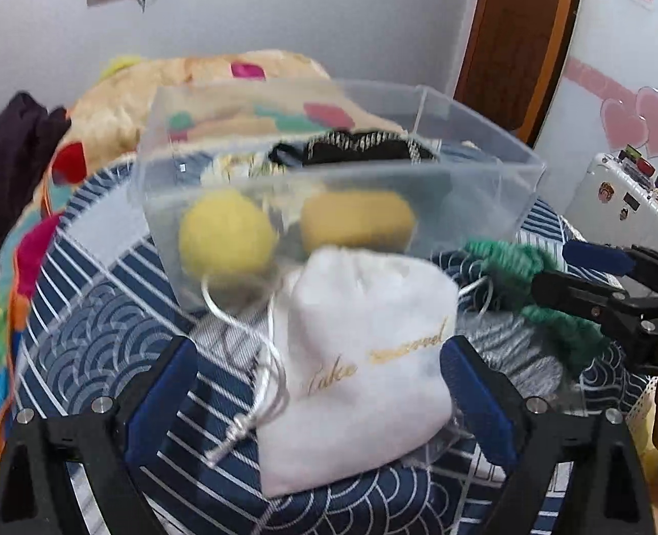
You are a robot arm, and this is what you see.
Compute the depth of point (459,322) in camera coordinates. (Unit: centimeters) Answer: 14 cm
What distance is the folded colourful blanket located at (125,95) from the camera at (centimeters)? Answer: 49 cm
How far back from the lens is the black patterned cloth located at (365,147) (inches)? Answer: 8 in
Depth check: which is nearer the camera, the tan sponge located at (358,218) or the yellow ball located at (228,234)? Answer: The yellow ball
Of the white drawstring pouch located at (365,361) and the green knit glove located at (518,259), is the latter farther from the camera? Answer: Yes
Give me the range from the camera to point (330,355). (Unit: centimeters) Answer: 10 cm
